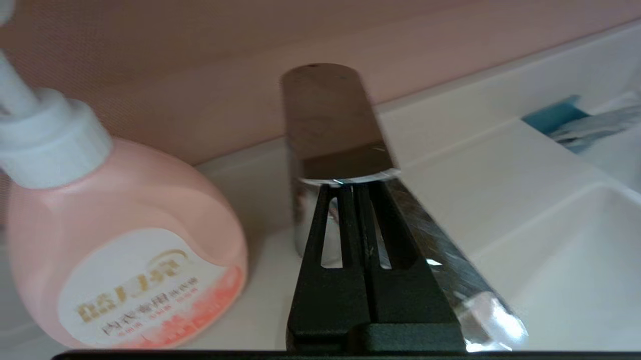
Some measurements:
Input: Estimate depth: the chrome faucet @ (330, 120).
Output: Roughly 129 mm.
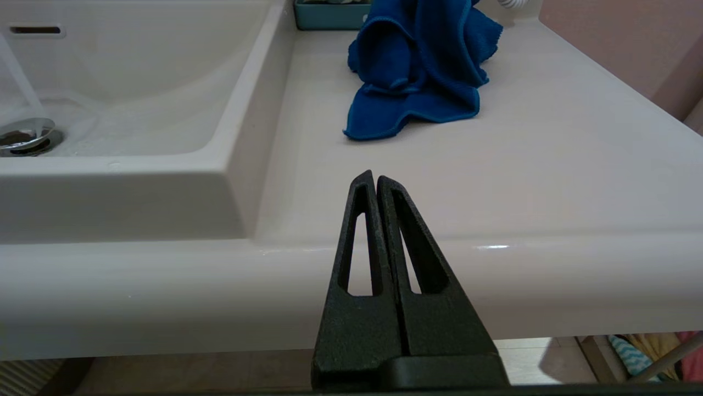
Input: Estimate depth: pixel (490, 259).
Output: Roughly 211 mm.
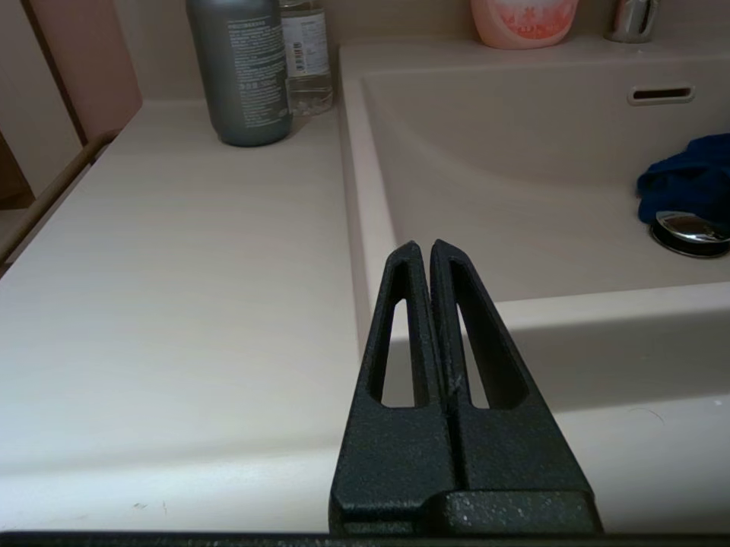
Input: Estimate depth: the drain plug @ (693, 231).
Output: Roughly 413 mm.
